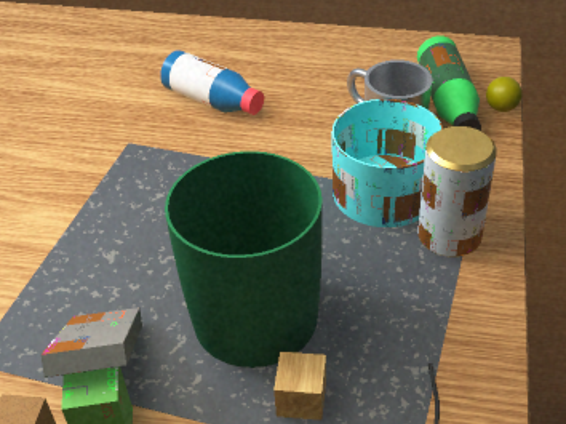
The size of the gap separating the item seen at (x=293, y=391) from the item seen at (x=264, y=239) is 1.4 centimetres.
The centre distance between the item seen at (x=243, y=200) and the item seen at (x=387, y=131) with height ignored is 22.2 centimetres.
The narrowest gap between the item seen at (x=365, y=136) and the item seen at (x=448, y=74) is 5.5 centimetres.
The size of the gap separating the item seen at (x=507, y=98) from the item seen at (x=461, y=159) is 18.6 centimetres.
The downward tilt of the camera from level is 43°.
